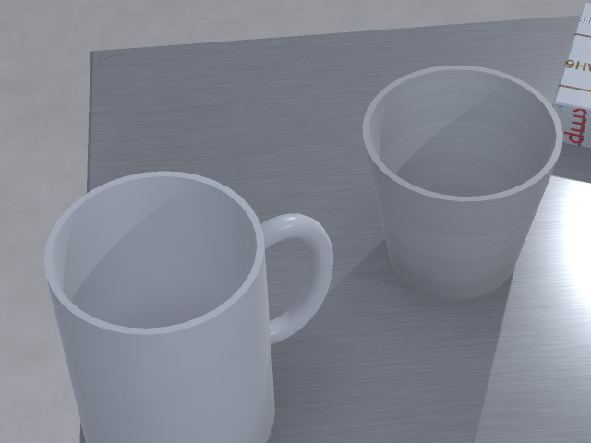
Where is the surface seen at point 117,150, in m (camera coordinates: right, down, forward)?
(-0.094, -0.037, 0.743)

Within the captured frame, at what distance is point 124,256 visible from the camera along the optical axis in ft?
1.977

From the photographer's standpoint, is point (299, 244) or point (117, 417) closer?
point (117, 417)

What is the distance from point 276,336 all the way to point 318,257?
0.045 m

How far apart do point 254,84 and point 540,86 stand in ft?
0.515

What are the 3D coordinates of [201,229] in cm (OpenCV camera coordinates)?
(-4.0, 0.3, 59.4)

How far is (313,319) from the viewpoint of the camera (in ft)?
2.167

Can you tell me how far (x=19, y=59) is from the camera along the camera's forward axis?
81.54 inches

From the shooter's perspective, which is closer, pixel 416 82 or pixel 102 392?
pixel 102 392

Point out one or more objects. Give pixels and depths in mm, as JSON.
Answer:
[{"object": "cup", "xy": [459, 156], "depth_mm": 687}]

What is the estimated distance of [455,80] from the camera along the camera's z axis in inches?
26.03

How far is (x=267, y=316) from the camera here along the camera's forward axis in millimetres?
570

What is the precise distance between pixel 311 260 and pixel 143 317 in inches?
3.37

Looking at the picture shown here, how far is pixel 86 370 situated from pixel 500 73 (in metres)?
0.242

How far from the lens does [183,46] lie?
2.627 ft

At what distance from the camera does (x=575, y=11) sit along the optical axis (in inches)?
83.19

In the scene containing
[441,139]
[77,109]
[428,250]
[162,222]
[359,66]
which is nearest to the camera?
[162,222]

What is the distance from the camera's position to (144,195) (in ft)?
1.908
